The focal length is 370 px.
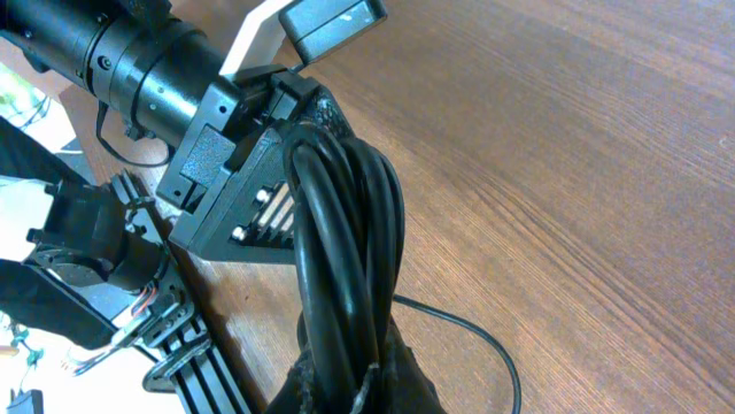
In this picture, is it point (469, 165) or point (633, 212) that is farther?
point (469, 165)

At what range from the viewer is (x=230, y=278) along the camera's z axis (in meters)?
0.462

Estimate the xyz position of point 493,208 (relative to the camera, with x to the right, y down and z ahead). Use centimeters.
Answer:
(14.5, 0.2, 41.9)

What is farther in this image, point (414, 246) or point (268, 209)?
point (414, 246)

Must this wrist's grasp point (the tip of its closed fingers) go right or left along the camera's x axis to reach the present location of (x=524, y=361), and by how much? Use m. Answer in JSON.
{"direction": "right", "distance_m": 0.149}

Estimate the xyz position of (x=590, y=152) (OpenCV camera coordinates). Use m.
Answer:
(0.257, -0.061, 0.420)

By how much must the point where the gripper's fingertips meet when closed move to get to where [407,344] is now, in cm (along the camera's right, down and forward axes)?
(4.4, 10.5, 28.2)

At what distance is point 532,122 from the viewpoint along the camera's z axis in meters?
0.457

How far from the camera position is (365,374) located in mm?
68

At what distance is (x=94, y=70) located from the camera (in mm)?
168

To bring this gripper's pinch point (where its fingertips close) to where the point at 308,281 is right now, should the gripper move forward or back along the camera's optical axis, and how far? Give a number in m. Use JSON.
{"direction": "back", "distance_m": 0.020}

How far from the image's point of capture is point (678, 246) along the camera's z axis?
35.5 cm

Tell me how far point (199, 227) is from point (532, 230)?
348 millimetres

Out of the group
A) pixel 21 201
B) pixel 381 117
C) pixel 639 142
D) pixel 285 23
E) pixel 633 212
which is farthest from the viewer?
pixel 381 117

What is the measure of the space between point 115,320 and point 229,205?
404 millimetres

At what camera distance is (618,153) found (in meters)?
0.412

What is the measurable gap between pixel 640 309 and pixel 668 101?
0.825ft

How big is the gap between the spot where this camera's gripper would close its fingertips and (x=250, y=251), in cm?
8.5

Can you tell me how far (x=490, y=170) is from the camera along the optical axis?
441 mm

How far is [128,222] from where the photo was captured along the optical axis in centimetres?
50.7

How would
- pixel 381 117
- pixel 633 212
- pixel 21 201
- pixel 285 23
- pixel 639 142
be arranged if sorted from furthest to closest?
pixel 381 117, pixel 639 142, pixel 633 212, pixel 21 201, pixel 285 23

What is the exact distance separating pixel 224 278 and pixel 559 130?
1.466ft

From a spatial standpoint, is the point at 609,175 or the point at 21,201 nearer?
the point at 21,201

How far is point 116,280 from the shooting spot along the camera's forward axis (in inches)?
16.30

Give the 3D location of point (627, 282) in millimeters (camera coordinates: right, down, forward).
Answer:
(251, 72, 352)

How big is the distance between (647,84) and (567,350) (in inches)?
13.08
